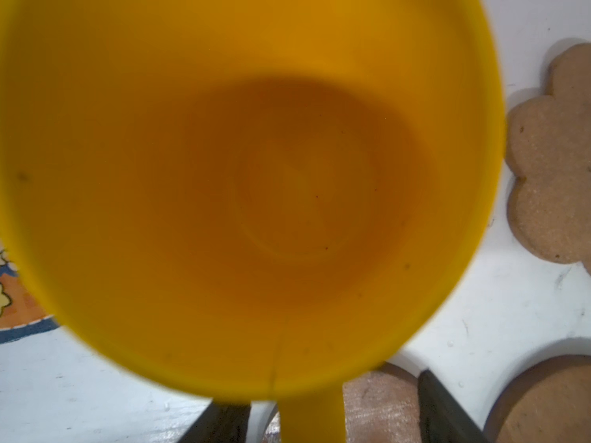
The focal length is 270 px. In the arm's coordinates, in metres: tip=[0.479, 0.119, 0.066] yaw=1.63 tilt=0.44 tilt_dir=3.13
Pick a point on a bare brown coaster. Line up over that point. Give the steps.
Bare brown coaster: pixel (578, 416)
Going straight down, the gripper lands at: (332, 330)
Gap right in the image ≈ 0.134 m
Gap up in the image ≈ -0.042 m
Image right, in the arm's axes = (cos(yaw), sin(yaw)) = (cos(1.63), sin(1.63)) = (-0.059, 0.998)
Image up, in the arm's axes = (-sin(yaw), cos(yaw)) = (-0.998, -0.059)
Move = gap right · image right + gap up · image up = 0.134 · (-0.059, 0.998) + (-0.042) · (-0.998, -0.059) = (0.034, 0.136) m
Target = tip + move = (0.479, 0.119) + (0.034, 0.136) = (0.513, 0.255) m
Distance to move = √(0.034² + 0.136²) = 0.140 m
Lined up before the move (within 0.02 m)? 0.140 ≥ 0.02, so no
